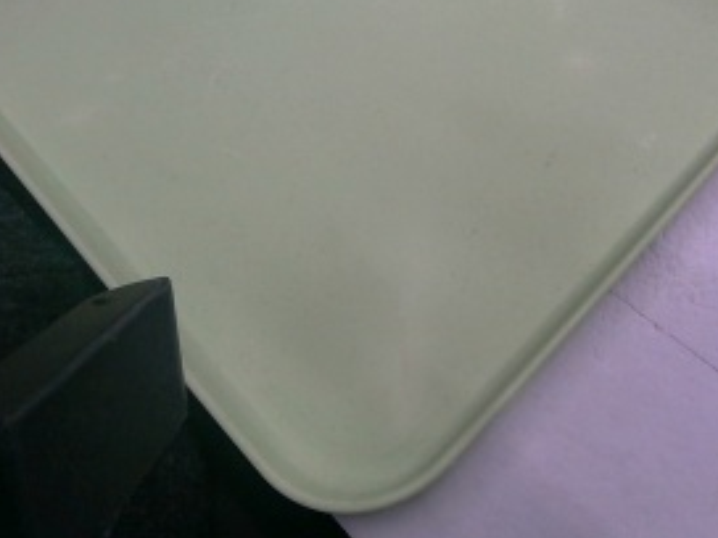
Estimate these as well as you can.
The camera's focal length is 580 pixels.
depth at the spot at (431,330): 18 cm.
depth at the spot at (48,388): 6 cm.
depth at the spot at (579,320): 18 cm.
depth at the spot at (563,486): 16 cm.
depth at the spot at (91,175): 23 cm.
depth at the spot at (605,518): 15 cm.
